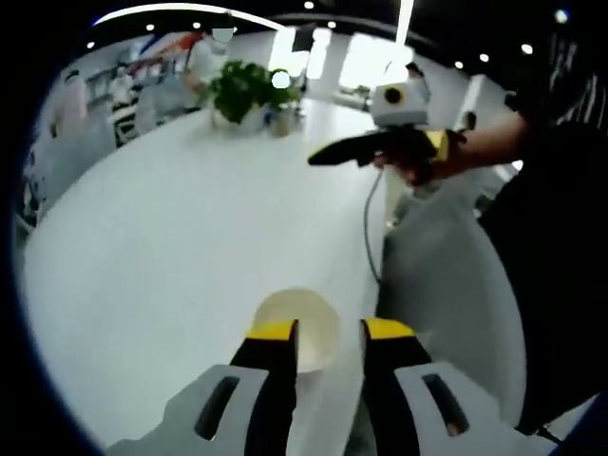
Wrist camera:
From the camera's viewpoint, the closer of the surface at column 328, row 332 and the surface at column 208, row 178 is the surface at column 328, row 332.
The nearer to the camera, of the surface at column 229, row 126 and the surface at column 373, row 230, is the surface at column 373, row 230.
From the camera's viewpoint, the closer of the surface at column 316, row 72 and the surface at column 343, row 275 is the surface at column 343, row 275.
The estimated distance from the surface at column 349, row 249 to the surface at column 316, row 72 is 538.2 centimeters.
